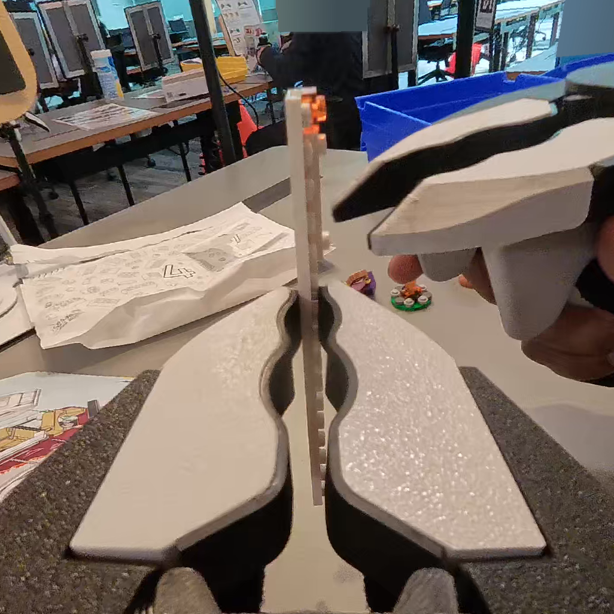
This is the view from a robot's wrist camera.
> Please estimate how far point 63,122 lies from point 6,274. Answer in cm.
Point 6,274 lies at a distance from point 63,122 of about 175.7cm.
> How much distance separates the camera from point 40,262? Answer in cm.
Measured from the camera, point 40,262 is 48.6cm away.
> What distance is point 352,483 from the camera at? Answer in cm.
Along the camera's viewing axis, point 352,483 is 7.1cm out.
